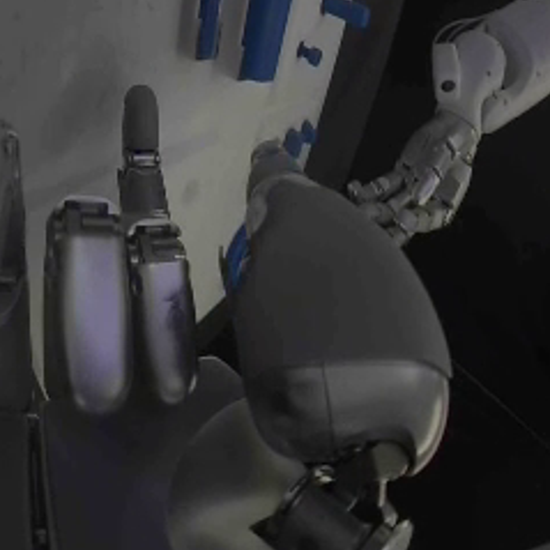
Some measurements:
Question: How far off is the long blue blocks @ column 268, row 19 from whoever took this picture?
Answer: 15.3 centimetres

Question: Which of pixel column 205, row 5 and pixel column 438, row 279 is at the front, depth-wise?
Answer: pixel column 205, row 5

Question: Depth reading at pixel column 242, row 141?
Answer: 24.7 centimetres

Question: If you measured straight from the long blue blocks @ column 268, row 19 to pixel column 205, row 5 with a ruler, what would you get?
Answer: 4.2 centimetres

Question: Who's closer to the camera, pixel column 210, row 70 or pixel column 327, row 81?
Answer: pixel column 210, row 70

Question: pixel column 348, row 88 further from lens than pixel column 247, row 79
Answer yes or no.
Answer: yes

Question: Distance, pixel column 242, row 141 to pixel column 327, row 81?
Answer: 18.1 centimetres

